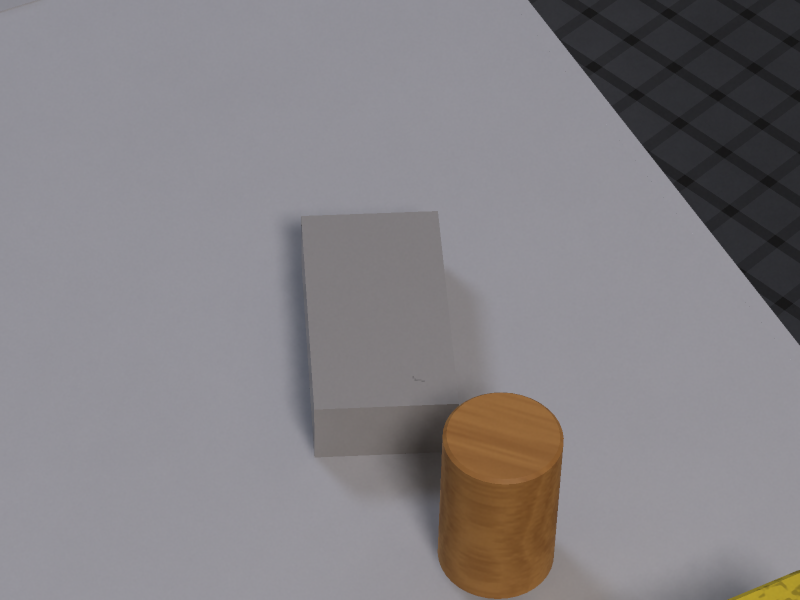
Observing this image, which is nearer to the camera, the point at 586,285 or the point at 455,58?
the point at 586,285

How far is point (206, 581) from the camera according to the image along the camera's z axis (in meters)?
0.645

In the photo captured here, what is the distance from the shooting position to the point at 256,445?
67.0cm

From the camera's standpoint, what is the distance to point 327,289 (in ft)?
2.233

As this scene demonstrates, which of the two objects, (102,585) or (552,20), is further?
(552,20)

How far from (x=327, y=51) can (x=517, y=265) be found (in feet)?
0.271

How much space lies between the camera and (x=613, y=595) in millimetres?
645

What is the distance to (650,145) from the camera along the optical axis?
242.1 cm

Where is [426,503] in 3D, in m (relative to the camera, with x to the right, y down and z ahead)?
(0.006, 0.043, 0.660)

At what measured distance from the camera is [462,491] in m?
0.622

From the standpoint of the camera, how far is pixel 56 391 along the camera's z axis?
68.0 centimetres

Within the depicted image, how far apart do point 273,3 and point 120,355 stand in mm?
119

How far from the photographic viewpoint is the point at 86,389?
2.232 ft

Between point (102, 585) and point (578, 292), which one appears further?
point (578, 292)

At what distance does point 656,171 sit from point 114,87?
12.9cm

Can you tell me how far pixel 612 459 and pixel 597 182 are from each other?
0.273 ft

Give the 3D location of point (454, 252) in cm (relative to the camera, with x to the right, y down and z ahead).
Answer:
(1.2, -1.1, 71.0)

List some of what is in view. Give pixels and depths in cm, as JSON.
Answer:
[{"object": "cylinder", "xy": [499, 494], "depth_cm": 61.8}]
